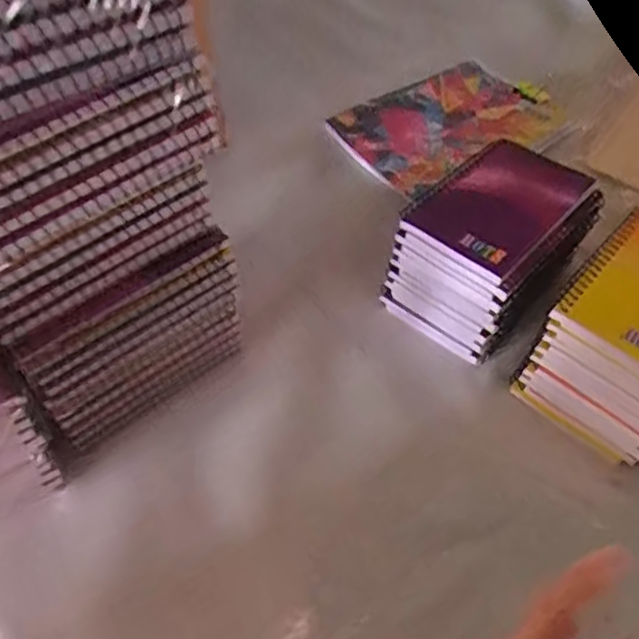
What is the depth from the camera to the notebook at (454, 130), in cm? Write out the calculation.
Edge pixels: (359, 164), (537, 88)
Actual span parallel to the image plane ≈ 18.4 cm
Span in pixels = √((537 - 359)² + (164 - 88)²) = 194 px
Focal length ≈ 630 px
Depth = focal length · actual span / span in pixels = 630 · 18.4 / 194 = 59.8 cm
